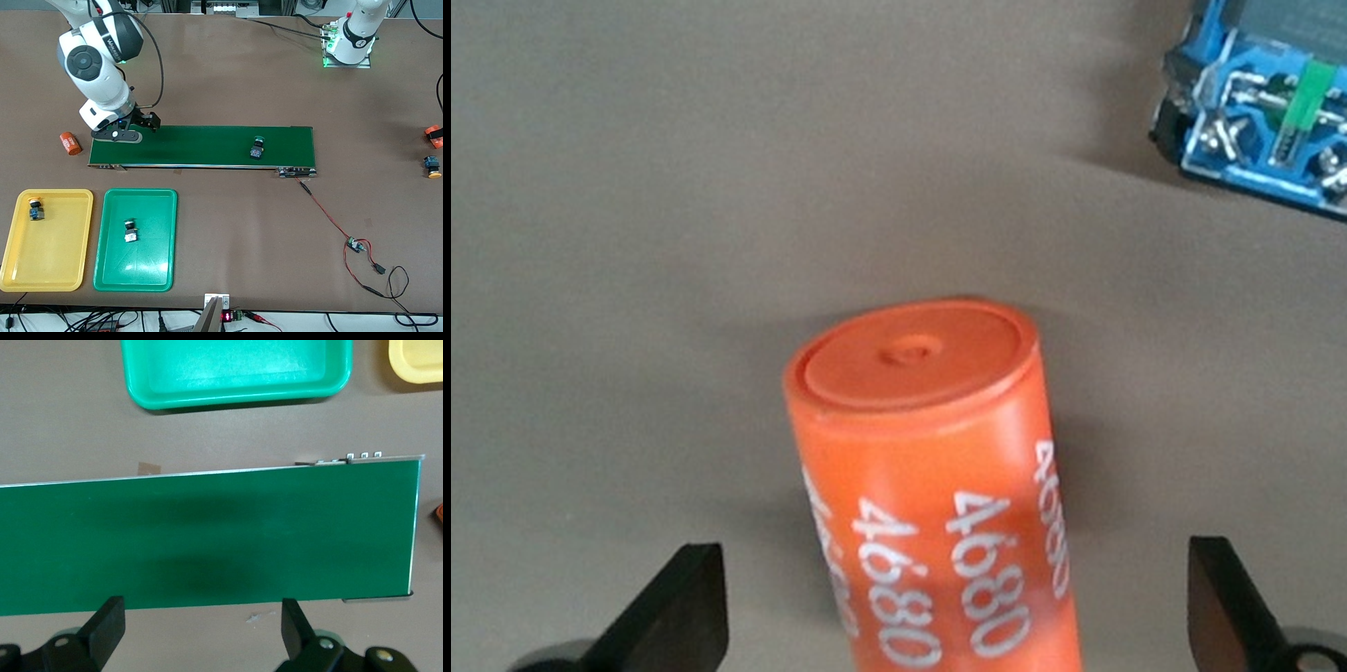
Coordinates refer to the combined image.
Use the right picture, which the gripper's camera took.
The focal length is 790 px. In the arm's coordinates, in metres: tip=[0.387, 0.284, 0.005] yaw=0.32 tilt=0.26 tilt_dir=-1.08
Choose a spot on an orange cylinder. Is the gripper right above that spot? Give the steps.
Orange cylinder: pixel (944, 527)
Spot straight below the gripper: (962, 558)
Gap right in the picture ~ -0.002 m
Gap up in the picture ~ 0.029 m
Picture right, in the arm's axes = (cos(yaw), sin(yaw)) = (cos(0.32), sin(0.32)) = (0.949, 0.315)
Picture up, in the arm's axes = (-sin(yaw), cos(yaw)) = (-0.315, 0.949)
Move = gap right * picture right + gap up * picture up = -0.002 * (0.949, 0.315) + 0.029 * (-0.315, 0.949) = (-0.011, 0.027) m
New position = tip + move = (0.387, 0.284) + (-0.011, 0.027) = (0.376, 0.311) m
Length of the move = sqrt((-0.011)**2 + 0.027**2) = 0.029 m
Lined up (within 0.02 m)? 0.029 >= 0.02, so no
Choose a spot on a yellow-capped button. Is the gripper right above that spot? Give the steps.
Yellow-capped button: pixel (1309, 70)
Spot straight below the gripper: (962, 558)
Gap right in the picture ~ 0.059 m
Gap up in the picture ~ 0.099 m
Picture right, in the arm's axes = (cos(yaw), sin(yaw)) = (cos(0.32), sin(0.32)) = (0.949, 0.315)
Picture up, in the arm's axes = (-sin(yaw), cos(yaw)) = (-0.315, 0.949)
Move = gap right * picture right + gap up * picture up = 0.059 * (0.949, 0.315) + 0.099 * (-0.315, 0.949) = (0.025, 0.113) m
New position = tip + move = (0.387, 0.284) + (0.025, 0.113) = (0.412, 0.397) m
Length of the move = sqrt(0.025**2 + 0.113**2) = 0.116 m
Lined up (within 0.02 m)? 0.116 >= 0.02, so no
